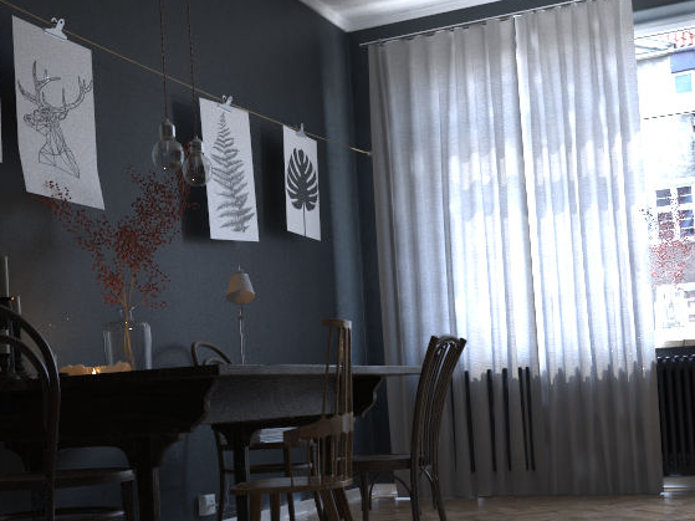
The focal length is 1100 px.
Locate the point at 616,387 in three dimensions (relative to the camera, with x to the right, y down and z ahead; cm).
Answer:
(148, 70, 604)

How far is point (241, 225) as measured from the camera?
5450 mm

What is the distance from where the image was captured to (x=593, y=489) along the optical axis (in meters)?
6.03

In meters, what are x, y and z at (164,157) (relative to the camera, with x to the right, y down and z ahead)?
(-0.62, -0.35, 3.79)

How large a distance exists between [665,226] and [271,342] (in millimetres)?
2421

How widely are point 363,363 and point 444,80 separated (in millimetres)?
1785

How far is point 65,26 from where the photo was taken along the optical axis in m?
4.51

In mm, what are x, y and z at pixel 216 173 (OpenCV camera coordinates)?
(-619, -409, 5284)

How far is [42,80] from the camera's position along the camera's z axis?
165 inches

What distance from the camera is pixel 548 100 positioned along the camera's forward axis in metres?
6.36

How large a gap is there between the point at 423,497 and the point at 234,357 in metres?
1.75

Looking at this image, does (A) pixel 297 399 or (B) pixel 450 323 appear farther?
(B) pixel 450 323

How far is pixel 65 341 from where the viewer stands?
14.0 ft

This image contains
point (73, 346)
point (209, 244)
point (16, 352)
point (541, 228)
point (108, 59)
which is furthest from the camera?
point (541, 228)

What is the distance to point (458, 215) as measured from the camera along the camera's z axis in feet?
21.7

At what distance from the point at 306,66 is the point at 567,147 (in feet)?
5.19

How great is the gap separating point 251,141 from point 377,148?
1188 millimetres

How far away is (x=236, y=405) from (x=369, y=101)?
3952 millimetres

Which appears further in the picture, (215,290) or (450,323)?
(450,323)

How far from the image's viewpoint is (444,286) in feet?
21.6

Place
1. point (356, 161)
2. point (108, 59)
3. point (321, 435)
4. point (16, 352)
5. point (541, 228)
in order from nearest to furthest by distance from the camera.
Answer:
point (321, 435), point (16, 352), point (108, 59), point (541, 228), point (356, 161)

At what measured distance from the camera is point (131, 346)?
13.6 ft

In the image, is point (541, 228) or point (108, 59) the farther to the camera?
point (541, 228)
